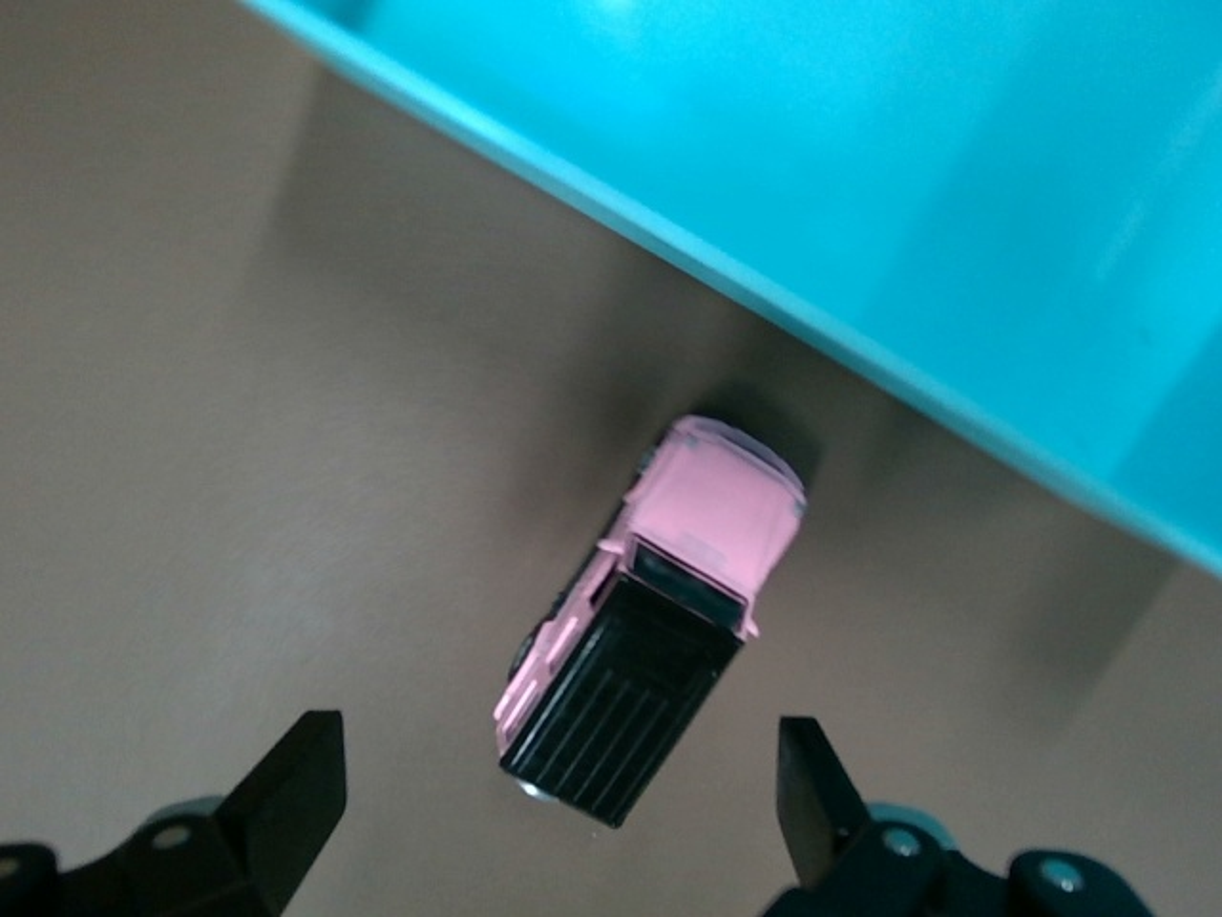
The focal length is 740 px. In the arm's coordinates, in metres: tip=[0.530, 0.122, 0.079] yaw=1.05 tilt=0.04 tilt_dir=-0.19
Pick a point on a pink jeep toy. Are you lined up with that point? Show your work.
Pink jeep toy: pixel (650, 619)
Spot straight below the gripper: (569, 708)
Offset right in the image ≈ 0.018 m
Offset up in the image ≈ 0.022 m
Image right, in the arm's axes = (cos(yaw), sin(yaw)) = (cos(1.05), sin(1.05)) = (0.498, 0.867)
Image up, in the arm's axes = (-sin(yaw), cos(yaw)) = (-0.867, 0.498)
Move = offset right × image right + offset up × image up = 0.018 × (0.498, 0.867) + 0.022 × (-0.867, 0.498) = (-0.010, 0.027) m
New position = tip + move = (0.530, 0.122) + (-0.010, 0.027) = (0.520, 0.149) m
Distance to move = √((-0.010)² + 0.027²) = 0.029 m
Lined up (within 0.02 m)? 0.029 ≥ 0.02, so no
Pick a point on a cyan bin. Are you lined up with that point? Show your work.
Cyan bin: pixel (917, 172)
Spot straight below the gripper: (569, 708)
Offset right in the image ≈ 0.101 m
Offset up in the image ≈ 0.134 m
Image right, in the arm's axes = (cos(yaw), sin(yaw)) = (cos(1.05), sin(1.05)) = (0.498, 0.867)
Image up, in the arm's axes = (-sin(yaw), cos(yaw)) = (-0.867, 0.498)
Move = offset right × image right + offset up × image up = 0.101 × (0.498, 0.867) + 0.134 × (-0.867, 0.498) = (-0.066, 0.154) m
New position = tip + move = (0.530, 0.122) + (-0.066, 0.154) = (0.464, 0.276) m
Distance to move = √((-0.066)² + 0.154²) = 0.168 m
Lined up (within 0.02 m)? 0.168 ≥ 0.02, so no
